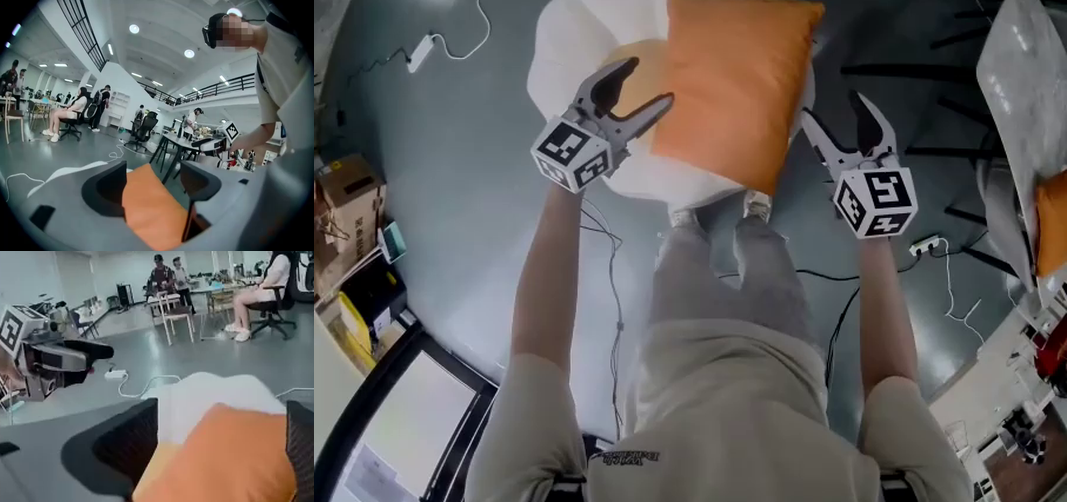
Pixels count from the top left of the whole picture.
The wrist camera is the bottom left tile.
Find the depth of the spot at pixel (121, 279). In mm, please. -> The depth is 6993 millimetres.
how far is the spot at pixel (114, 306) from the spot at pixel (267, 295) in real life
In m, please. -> Around 7.489 metres, point to point.
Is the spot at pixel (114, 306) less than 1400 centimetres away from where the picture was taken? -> yes
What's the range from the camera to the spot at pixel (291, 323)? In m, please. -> It's about 1.707 metres away.
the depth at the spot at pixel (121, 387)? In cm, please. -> Around 179.7 centimetres.
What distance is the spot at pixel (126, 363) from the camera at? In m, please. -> Around 2.251 metres.
